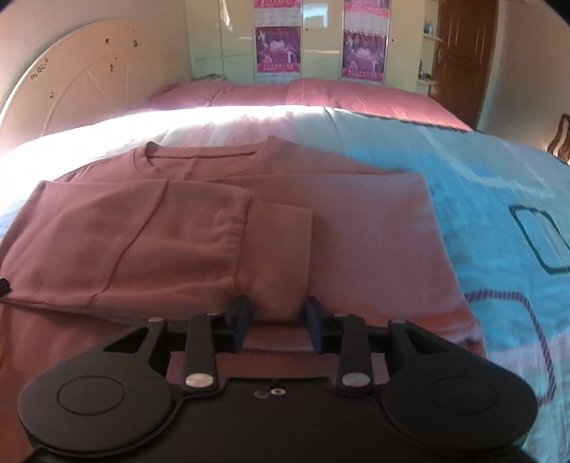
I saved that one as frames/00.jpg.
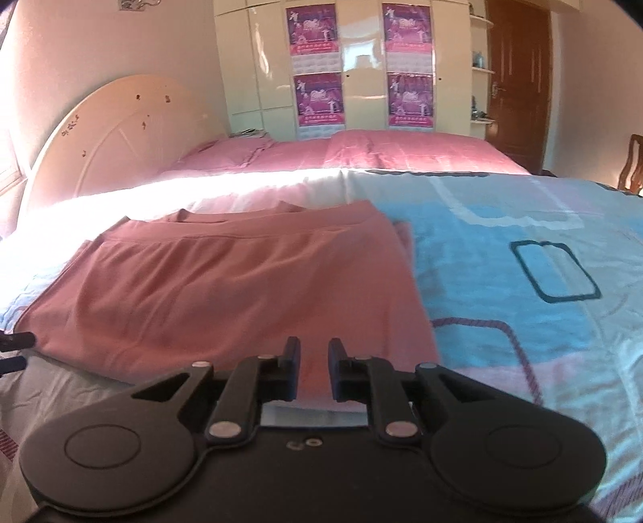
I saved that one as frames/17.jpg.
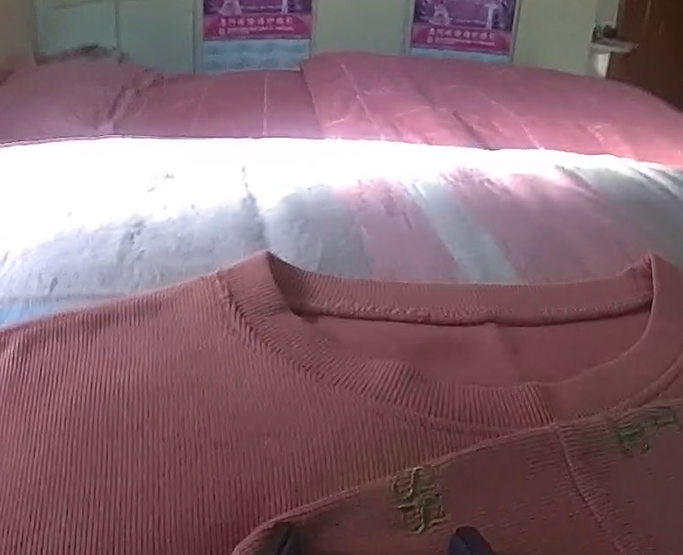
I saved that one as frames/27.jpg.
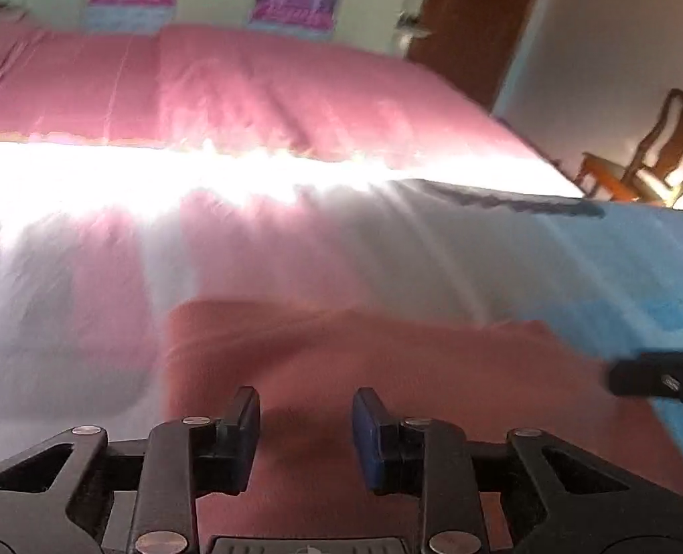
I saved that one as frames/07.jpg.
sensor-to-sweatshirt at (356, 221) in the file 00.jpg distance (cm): 20.6
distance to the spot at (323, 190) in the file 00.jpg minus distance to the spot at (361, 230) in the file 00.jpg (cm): 3.1
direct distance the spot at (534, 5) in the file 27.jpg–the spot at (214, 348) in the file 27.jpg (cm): 242.9
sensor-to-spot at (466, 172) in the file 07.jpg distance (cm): 111.5
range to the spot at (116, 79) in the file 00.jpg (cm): 105.1
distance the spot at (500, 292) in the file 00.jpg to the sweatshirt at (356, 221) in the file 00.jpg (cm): 13.9
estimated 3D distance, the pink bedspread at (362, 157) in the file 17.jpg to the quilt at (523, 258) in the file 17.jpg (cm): 113.2
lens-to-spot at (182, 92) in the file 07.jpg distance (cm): 108.3
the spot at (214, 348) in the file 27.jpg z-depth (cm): 18.8
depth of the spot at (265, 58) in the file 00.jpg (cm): 189.3
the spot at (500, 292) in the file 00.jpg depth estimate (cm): 16.0
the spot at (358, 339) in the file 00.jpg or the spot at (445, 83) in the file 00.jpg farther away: spot at (445, 83) in the file 00.jpg
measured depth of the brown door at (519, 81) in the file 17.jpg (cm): 190.2
